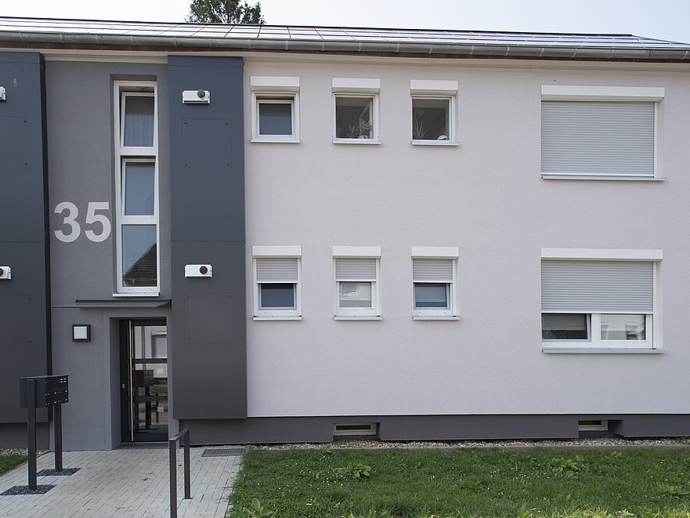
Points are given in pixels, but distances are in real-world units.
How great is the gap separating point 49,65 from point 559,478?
9.63 metres

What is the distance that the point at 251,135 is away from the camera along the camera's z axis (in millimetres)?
8043

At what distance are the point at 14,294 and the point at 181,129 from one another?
3.64 metres

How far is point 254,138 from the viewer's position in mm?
8091

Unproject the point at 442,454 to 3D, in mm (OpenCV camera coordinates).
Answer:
(1442, 2906, 7371)

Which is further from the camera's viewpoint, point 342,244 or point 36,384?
point 342,244

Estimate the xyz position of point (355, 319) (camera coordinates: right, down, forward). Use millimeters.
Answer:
(161, 987, 8055)

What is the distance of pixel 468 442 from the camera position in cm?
823

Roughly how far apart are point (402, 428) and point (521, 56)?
6.45 m

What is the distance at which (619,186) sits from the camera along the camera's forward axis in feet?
27.9

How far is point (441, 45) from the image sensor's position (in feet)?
26.3

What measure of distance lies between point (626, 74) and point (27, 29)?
32.9 ft

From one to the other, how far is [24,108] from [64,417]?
4.90 meters

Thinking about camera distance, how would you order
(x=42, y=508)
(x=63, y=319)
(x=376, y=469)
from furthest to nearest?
(x=63, y=319) → (x=376, y=469) → (x=42, y=508)

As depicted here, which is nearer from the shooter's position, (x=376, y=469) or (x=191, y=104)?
(x=376, y=469)

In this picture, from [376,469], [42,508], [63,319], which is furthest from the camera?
[63,319]

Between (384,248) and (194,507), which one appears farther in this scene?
(384,248)

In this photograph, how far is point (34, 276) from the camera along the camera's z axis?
7.52 m

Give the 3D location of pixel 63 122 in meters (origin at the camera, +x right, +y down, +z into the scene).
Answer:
(-4.56, -2.20, 7.82)

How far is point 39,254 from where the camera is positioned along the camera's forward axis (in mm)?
7532

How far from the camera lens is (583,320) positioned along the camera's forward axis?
8.59 meters

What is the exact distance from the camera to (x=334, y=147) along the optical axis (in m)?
8.15

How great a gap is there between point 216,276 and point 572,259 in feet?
19.4
